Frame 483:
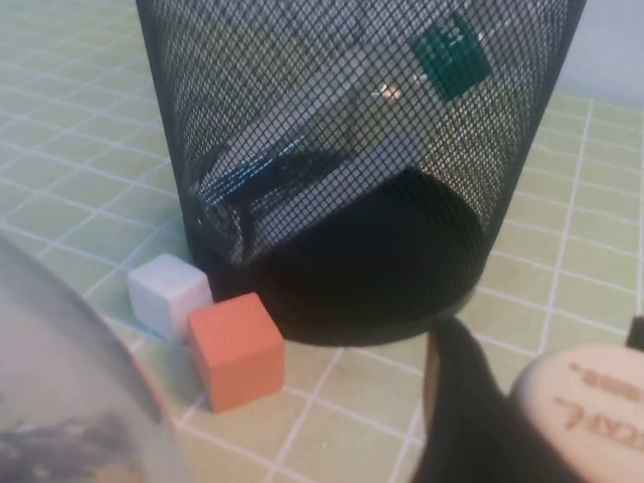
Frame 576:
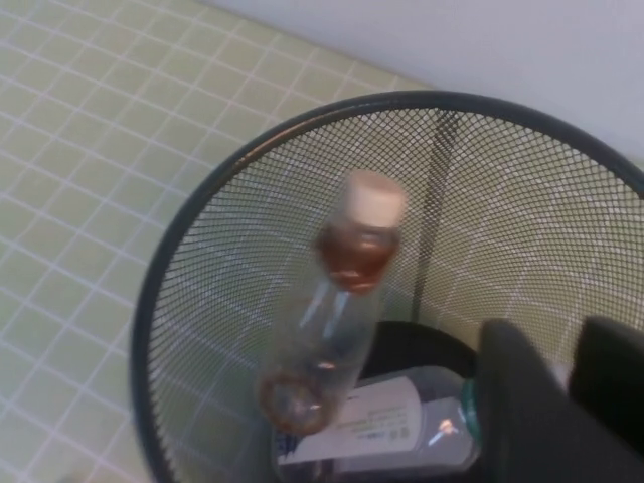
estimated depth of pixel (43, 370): 54.1 cm.
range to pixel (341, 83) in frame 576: 66.3 cm.
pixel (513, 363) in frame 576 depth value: 9.3 cm.
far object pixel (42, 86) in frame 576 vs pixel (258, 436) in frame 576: Pixel (42, 86) in frame 576.
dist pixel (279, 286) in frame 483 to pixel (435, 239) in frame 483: 9.2 cm.
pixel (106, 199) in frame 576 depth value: 61.6 cm.
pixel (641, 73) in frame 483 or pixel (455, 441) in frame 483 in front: Pixel (455, 441) in frame 483.
